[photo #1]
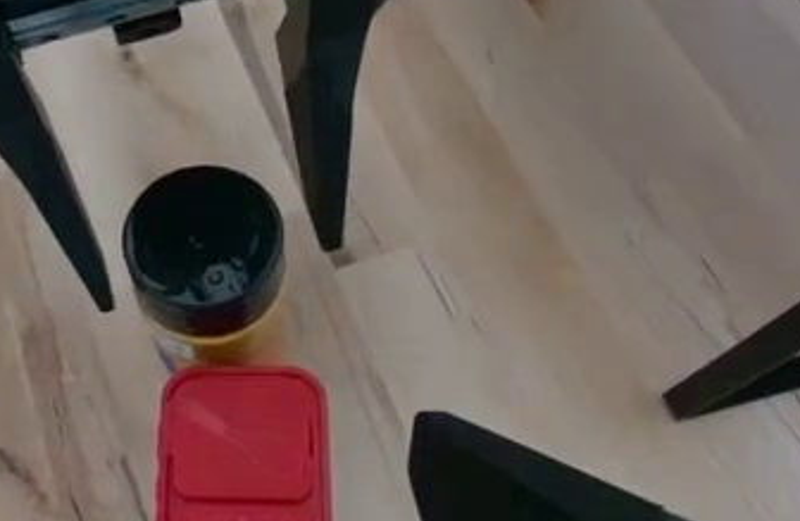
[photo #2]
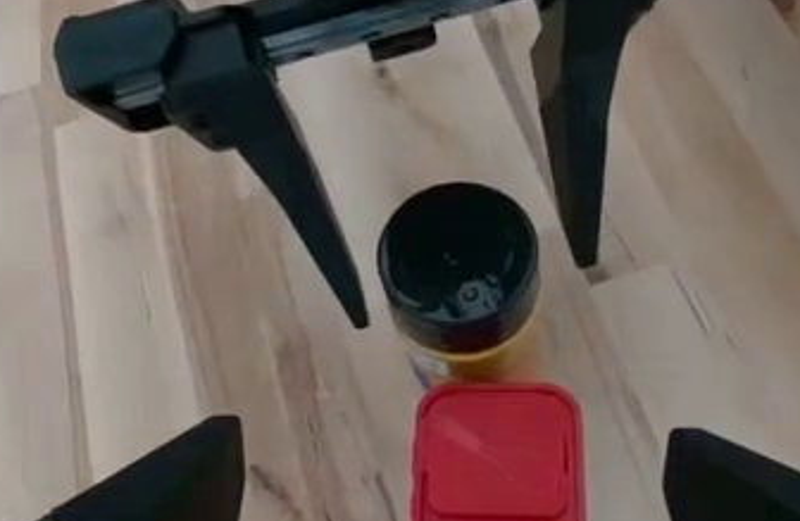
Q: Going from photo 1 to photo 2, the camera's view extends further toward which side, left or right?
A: left
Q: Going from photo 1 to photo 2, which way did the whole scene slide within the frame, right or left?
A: right
